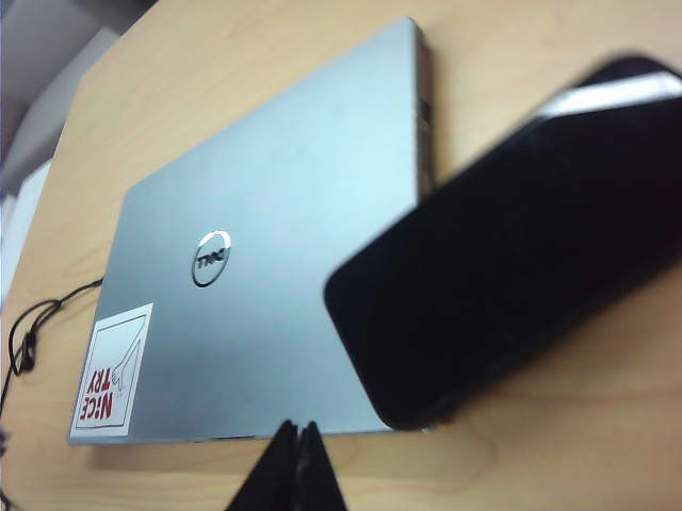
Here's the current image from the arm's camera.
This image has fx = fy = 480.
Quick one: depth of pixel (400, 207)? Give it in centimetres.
Maybe 23.0 centimetres.

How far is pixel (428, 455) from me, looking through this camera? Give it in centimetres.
Pixel (428, 455) sits about 20.0 centimetres away.

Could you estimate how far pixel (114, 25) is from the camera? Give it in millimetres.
I'd estimate 1793 millimetres.

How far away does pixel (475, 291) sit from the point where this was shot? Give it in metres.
0.182 metres.

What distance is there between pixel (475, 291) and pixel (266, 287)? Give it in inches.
Somewhere around 5.2 inches.

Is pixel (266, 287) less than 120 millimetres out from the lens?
No.

